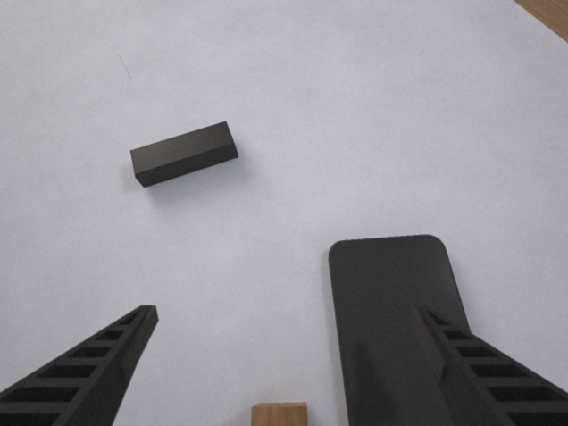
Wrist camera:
foreground pick, the surface at x=195, y=341 vs the surface at x=506, y=175: the surface at x=195, y=341
true distance the surface at x=230, y=306 to the phone seen at x=388, y=345: 0.089 m
the phone seen at x=388, y=345 camera depth: 0.168 m
